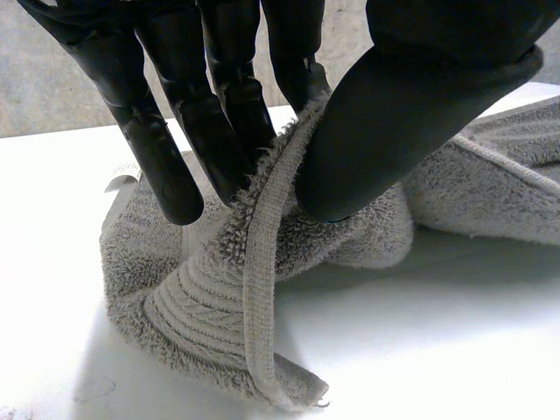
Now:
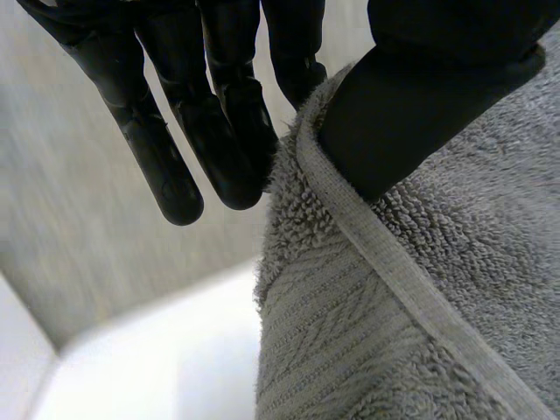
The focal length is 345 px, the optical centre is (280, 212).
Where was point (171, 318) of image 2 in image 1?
[76, 138]
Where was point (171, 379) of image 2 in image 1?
[52, 167]
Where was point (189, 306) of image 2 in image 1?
[97, 133]
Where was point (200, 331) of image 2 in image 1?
[98, 147]
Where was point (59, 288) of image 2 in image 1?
out of view
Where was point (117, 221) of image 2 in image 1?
[33, 23]
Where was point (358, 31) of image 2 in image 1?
out of view
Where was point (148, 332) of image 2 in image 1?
[48, 143]
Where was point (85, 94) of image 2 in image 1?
out of view
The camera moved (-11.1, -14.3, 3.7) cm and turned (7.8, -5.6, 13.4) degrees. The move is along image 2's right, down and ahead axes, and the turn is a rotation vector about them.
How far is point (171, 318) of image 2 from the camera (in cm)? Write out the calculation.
In image 1: (76, 138)
Lens distortion: small
With the camera's turn undone = (76, 138) rotated by (-7.8, 5.6, -13.4) degrees = (115, 230)
Disparity in y = 230 - 318 = -88 px
Pixels from centre = 230 - 212 = 18 px
Depth = (focal length * move down - pixels from centre * move ahead) / disparity = (345 * (-14.3) - 18 * 3.7) / (-88) = (-4933.5 - 66.6) / (-88) = -5000.1 / (-88) = 56.8 cm
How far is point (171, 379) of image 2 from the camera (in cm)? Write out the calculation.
In image 1: (52, 167)
Lens distortion: small
With the camera's turn undone = (52, 167) rotated by (-7.8, 5.6, -13.4) degrees = (98, 262)
Disparity in y = 262 - 379 = -117 px
Pixels from centre = 262 - 212 = 50 px
Depth = (focal length * move down - pixels from centre * move ahead) / disparity = (345 * (-14.3) - 50 * 3.7) / (-117) = (-4933.5 - 185) / (-117) = -5118.5 / (-117) = 43.7 cm
